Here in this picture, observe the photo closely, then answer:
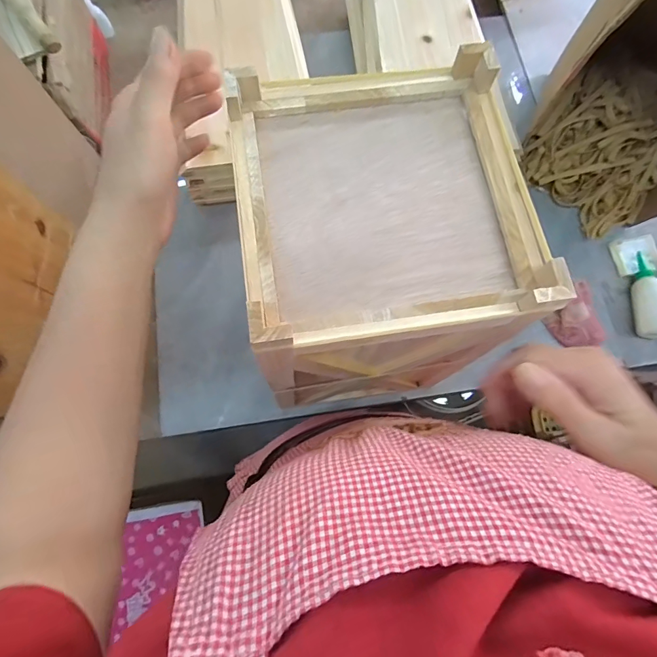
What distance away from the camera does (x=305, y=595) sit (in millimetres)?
167

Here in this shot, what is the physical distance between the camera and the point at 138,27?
82.2 centimetres

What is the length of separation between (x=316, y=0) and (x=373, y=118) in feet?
2.551

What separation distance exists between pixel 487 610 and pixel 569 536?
59mm

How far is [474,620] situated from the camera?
15.2 cm

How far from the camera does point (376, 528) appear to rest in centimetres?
19.0

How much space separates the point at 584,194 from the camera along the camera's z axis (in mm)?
749

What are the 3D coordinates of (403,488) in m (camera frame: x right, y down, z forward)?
(0.038, 0.079, 0.209)

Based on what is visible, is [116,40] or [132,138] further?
[116,40]

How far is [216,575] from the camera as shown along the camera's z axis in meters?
0.183

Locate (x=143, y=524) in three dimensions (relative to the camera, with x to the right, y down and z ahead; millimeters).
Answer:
(-384, 404, 870)

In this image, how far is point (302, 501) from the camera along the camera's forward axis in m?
0.208

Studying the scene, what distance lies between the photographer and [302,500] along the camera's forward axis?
0.685 feet

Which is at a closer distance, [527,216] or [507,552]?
[507,552]

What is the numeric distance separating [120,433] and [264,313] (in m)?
0.132

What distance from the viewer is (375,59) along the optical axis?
0.711 metres

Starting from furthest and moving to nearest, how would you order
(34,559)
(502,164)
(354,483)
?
(502,164), (34,559), (354,483)

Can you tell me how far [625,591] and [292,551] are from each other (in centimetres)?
13.3

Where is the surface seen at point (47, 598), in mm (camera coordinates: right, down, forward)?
(-139, 133, 209)

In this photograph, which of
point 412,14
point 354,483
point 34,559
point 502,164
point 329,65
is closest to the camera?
point 354,483

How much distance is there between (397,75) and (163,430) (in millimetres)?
608

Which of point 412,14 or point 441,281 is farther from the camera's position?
point 412,14

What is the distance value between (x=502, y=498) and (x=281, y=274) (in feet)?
0.628
